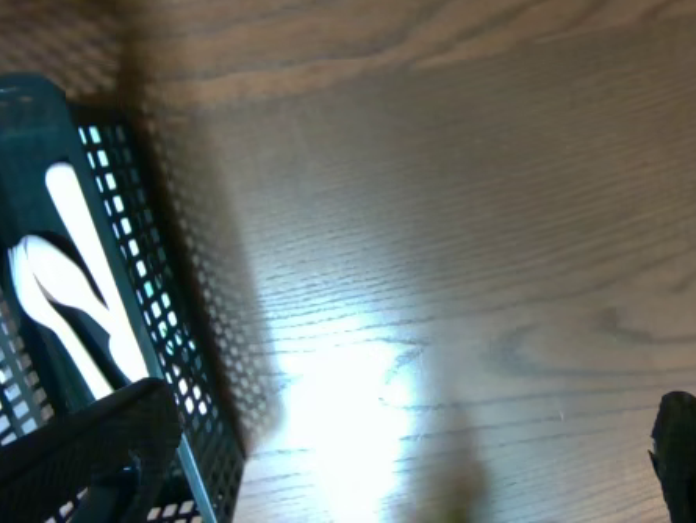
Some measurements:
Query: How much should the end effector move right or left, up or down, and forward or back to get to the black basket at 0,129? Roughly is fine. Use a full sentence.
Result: For the tool tip to get to the black basket at 0,129, move it 0.24 metres to the left, 0.01 metres up and 0.22 metres forward.
